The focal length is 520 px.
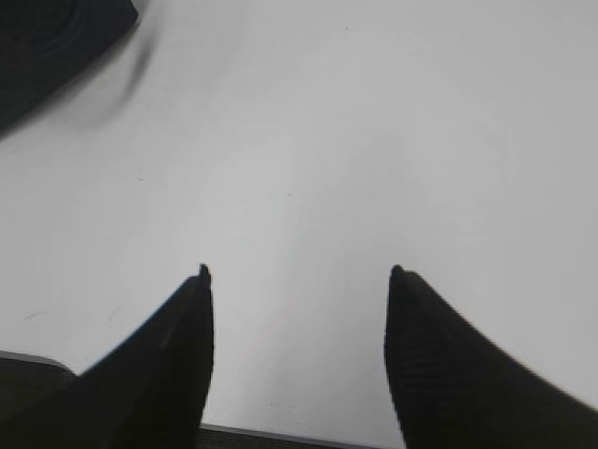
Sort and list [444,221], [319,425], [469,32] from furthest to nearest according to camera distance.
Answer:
1. [469,32]
2. [444,221]
3. [319,425]

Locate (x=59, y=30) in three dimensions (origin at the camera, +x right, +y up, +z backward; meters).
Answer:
(-0.178, 0.145, -0.387)

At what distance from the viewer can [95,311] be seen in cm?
34.6

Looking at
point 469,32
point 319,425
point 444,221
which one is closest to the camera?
point 319,425

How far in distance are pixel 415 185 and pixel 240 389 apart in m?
0.203

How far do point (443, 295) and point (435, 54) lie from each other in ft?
0.822

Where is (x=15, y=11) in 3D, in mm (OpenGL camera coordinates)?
(-190, 143, -347)

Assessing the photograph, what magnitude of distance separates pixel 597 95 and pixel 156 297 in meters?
0.423

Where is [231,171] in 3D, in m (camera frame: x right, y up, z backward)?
(-0.053, 0.042, -0.410)

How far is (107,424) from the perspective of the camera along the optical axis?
6.7cm

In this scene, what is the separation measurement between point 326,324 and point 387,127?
18.4cm

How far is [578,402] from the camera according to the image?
0.073 metres

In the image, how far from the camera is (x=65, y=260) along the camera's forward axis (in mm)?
364

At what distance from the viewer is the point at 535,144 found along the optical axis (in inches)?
17.26

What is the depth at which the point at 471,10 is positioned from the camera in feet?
1.742

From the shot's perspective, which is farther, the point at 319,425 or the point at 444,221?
the point at 444,221

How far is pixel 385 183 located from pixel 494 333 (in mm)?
136

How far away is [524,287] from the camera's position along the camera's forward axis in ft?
1.209

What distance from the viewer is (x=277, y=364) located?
334 millimetres

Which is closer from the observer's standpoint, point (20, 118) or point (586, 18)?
point (20, 118)

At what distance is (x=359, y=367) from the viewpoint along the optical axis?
1.097ft

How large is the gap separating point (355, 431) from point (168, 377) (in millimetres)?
256

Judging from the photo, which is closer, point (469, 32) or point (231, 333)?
point (231, 333)
